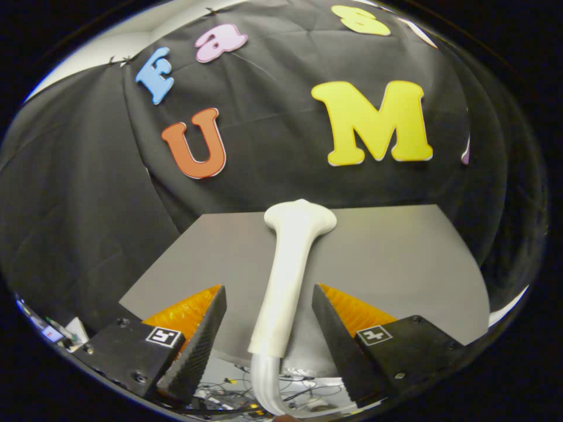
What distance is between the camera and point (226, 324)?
17.4 centimetres

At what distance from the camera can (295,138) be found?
20.61 inches

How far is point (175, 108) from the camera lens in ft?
1.637

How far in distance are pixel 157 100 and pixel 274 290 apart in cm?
80.6

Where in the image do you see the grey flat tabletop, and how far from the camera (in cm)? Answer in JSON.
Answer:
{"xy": [396, 258], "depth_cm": 22.6}

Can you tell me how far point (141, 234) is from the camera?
0.654 meters

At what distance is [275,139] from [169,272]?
19.38 inches

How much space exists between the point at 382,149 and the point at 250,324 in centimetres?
60.1

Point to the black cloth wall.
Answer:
(85,193)

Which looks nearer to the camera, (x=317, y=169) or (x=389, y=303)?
(x=389, y=303)

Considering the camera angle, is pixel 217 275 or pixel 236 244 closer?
pixel 217 275

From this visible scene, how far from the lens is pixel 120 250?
0.547m

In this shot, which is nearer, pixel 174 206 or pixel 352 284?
pixel 352 284

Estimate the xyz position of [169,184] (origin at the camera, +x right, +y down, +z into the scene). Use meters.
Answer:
(-0.458, -0.125, 0.670)

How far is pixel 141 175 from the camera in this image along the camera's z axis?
2.099 ft

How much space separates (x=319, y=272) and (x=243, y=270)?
0.110 m

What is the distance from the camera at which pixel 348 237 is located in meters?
0.295

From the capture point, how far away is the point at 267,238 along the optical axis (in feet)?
1.084

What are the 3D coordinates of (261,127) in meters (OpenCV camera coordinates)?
(-0.058, -0.291, 0.519)

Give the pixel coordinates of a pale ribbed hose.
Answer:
(267, 381)
